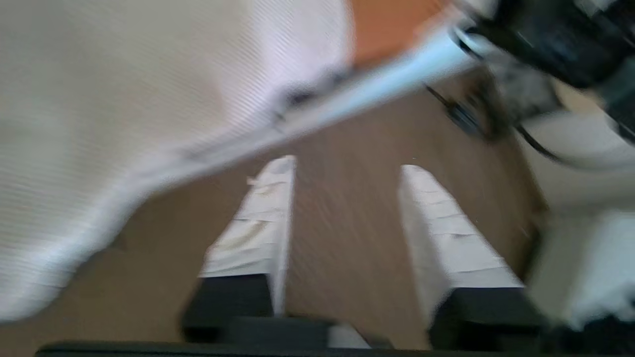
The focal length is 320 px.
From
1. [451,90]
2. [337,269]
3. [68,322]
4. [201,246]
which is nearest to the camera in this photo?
[68,322]

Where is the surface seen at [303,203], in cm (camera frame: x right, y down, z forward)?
(-4.5, 6.5, 104.8)

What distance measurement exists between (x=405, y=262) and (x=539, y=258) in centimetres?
108.1

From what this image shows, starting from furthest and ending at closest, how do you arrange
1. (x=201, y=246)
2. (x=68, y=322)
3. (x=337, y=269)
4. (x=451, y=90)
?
(x=451, y=90), (x=337, y=269), (x=201, y=246), (x=68, y=322)

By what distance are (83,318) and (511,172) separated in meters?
2.383

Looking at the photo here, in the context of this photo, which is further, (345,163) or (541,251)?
(541,251)

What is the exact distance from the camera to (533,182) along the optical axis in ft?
6.946

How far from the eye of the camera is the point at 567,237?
186.2 centimetres

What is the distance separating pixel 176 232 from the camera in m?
0.776

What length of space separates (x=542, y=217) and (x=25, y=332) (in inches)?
99.16

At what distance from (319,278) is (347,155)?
47.7cm

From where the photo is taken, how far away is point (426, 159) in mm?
1564

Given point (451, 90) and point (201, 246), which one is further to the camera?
point (451, 90)

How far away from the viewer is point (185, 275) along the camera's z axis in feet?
2.503

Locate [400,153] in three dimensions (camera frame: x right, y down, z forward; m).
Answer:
(0.368, -0.131, 1.442)

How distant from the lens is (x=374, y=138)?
1359mm

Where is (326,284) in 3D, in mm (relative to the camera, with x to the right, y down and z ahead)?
(27, 327, 1034)

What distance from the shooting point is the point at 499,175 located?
6.856ft

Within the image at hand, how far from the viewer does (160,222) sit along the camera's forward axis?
760mm

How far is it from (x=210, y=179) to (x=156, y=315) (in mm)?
344

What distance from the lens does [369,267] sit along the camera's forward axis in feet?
3.848

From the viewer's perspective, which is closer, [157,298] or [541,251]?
[157,298]

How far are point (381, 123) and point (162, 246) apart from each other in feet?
3.297
